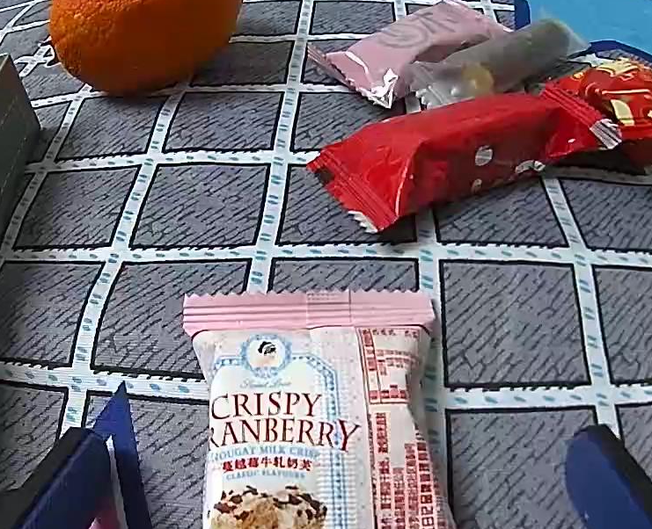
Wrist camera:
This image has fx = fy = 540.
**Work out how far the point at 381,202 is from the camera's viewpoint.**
Looks like 136 millimeters.

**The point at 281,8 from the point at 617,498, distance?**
I get 229 millimeters.

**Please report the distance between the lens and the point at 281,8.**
It's roughly 228 millimeters from the lens.

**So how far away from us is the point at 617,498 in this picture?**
Around 77 millimeters.

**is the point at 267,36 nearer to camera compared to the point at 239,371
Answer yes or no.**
no

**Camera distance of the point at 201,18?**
Estimated at 167 millimeters.

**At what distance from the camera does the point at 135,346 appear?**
Close to 125 millimeters.

